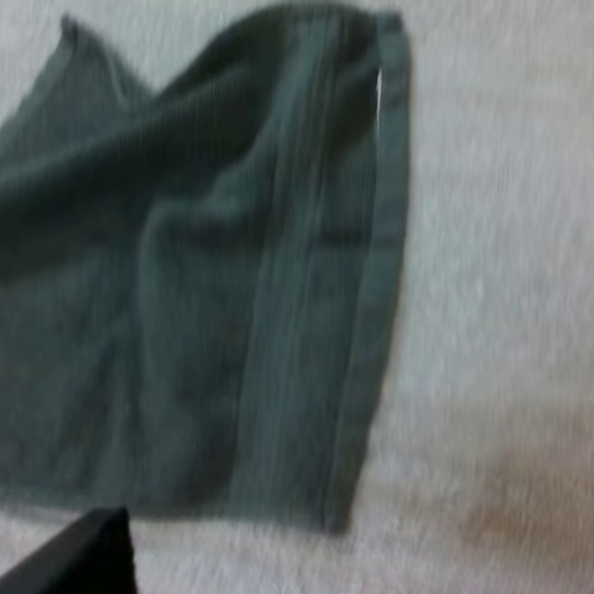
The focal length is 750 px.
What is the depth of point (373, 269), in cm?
37.8
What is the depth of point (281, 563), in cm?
35.1
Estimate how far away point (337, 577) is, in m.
0.35
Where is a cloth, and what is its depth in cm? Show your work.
Pixel: (177, 256)
Edges: (151, 514), (189, 66)
Apparent span = √((189 - 151)² + (514 - 66)²) = 450 px
True span ≈ 24.5 cm
Depth = focal length · true span / apparent span = 750 · 24.5 / 450 = 40.8 cm
